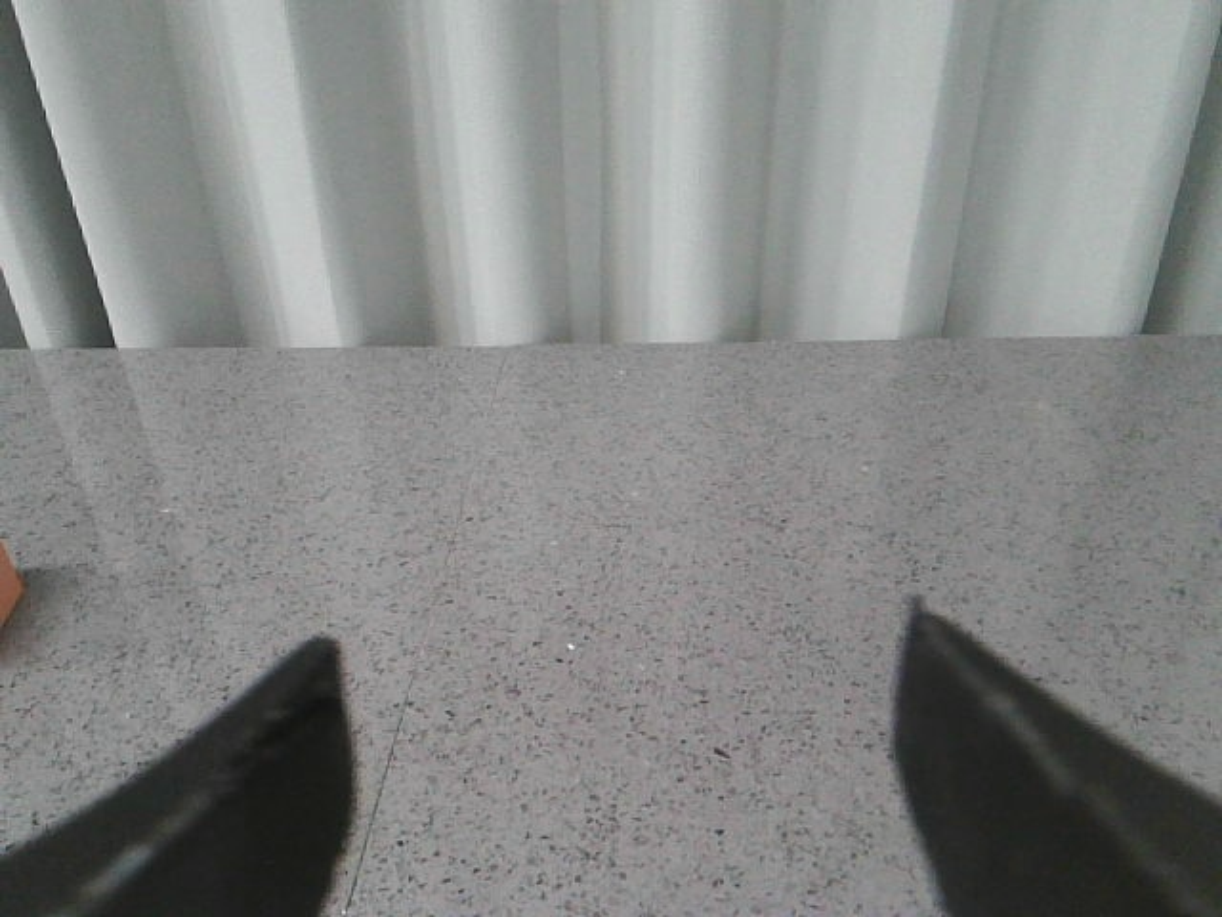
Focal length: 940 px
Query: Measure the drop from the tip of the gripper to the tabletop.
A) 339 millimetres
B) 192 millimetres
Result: B)
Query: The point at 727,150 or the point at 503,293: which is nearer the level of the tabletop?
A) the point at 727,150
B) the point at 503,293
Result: B)
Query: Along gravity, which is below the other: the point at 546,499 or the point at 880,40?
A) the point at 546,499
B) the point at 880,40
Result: A)
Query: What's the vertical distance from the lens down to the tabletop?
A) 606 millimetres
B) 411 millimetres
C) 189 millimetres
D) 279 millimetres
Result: D)
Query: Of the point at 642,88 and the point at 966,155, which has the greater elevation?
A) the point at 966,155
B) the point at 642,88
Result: B)
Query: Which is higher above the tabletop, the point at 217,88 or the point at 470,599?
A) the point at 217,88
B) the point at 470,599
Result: A)
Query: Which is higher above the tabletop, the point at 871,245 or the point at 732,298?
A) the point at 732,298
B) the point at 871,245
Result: B)
